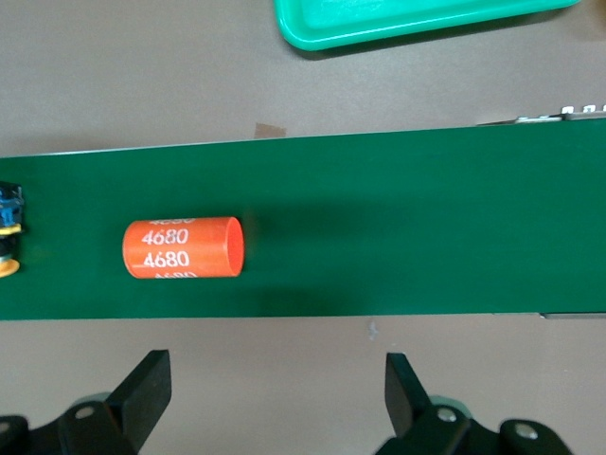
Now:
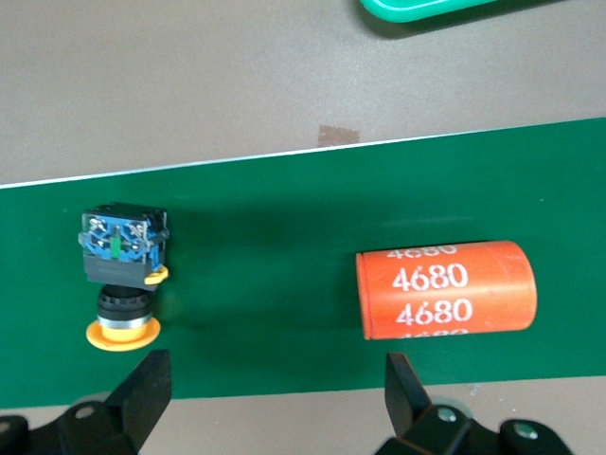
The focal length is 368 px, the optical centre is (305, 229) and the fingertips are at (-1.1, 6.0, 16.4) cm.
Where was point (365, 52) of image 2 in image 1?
[290, 69]
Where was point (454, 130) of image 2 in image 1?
[356, 130]
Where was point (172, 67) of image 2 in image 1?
[146, 73]
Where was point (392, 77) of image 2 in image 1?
[310, 89]
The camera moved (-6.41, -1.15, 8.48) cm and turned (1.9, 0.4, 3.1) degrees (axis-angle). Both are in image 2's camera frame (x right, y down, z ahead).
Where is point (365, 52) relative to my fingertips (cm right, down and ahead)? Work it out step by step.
Match in image 1: (290, 69)
Lens distortion: small
Corrected for the turn = (290, 69) rotated by (-1.9, -0.4, -3.1) degrees = (279, 84)
Parallax in x = 279 - 365 = -86 px
Pixels from centre = 279 - 305 = -26 px
Depth = (focal length · move right - pixels from centre · move ahead) / parallax = (368 · (-6.41) - (-26) · 8.48) / (-86) = (-2358.88 - (-220.48)) / (-86) = -2138.4 / (-86) = 24.9 cm
Right of the camera = (x - centre x) · depth / focal length = (365 - 305) · 24.9 / 368 = 4.1 cm
Down from the camera = (y - centre y) · depth / focal length = (52 - 229) · 24.9 / 368 = -12.0 cm
Offset = (right, down, depth) - fingertips = (4.1, -12.0, 24.9) - (-1.1, 6.0, 16.4) = (5.2, -18.0, 8.5) cm
Between the fingers? no
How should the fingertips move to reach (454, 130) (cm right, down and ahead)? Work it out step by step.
Match in image 1: (356, 130)
Lens distortion: small
Corrected for the turn = (356, 130) rotated by (-1.9, -0.4, -3.1) degrees = (348, 141)
Parallax in x = 348 - 454 = -106 px
Pixels from centre = 348 - 305 = 43 px
Depth = (focal length · move right - pixels from centre · move ahead) / parallax = (368 · (-6.41) - 43 · 8.48) / (-106) = (-2358.88 - 364.64) / (-106) = -2723.52 / (-106) = 25.7 cm
Right of the camera = (x - centre x) · depth / focal length = (454 - 305) · 25.7 / 368 = 10.4 cm
Down from the camera = (y - centre y) · depth / focal length = (130 - 229) · 25.7 / 368 = -6.9 cm
Offset = (right, down, depth) - fingertips = (10.4, -6.9, 25.7) - (-1.1, 6.0, 16.4) = (11.5, -12.9, 9.3) cm
Between the fingers? no
